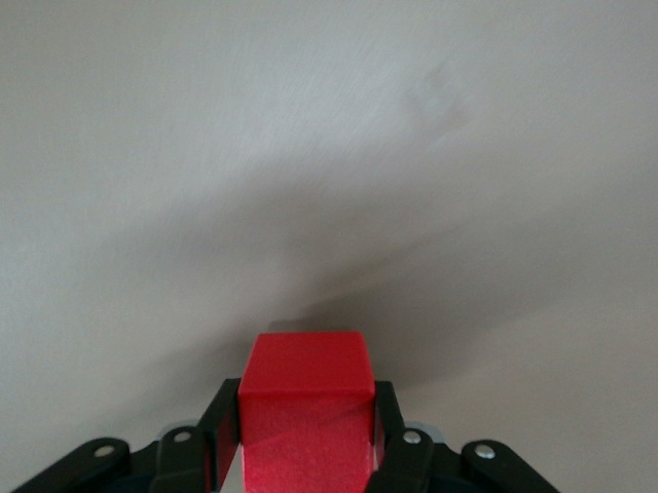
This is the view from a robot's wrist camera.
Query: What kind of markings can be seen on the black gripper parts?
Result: They are dotted with round, silvery screw heads or pins.
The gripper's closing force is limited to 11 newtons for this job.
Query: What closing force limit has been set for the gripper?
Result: The closing force is limited to 11 newtons.
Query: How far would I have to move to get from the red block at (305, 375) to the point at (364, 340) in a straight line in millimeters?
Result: Looks like 39 mm.
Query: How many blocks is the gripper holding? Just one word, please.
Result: One
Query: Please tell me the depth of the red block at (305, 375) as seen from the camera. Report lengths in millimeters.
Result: Estimated at 154 mm.
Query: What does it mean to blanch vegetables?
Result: Boil briefly, then chill in ice water.
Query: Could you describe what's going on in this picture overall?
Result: A gripper with two black jaws is holding a solid-coloured block in front of a plain, pale surface. Soft shadows spread across the surface beyond it, and the rest of the view is empty.
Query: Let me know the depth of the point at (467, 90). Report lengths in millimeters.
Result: I'd say 173 mm.
